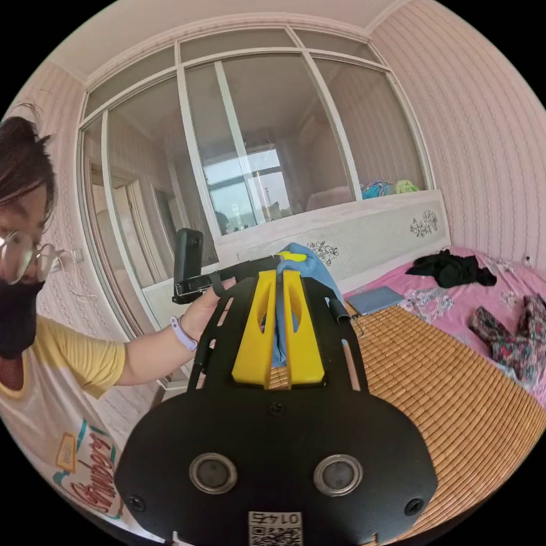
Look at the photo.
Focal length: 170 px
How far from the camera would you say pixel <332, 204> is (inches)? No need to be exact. 41
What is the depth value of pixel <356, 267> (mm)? 1003
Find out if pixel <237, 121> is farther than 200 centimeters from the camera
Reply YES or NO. NO
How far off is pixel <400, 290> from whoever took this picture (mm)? 857
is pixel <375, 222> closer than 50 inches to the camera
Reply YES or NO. YES
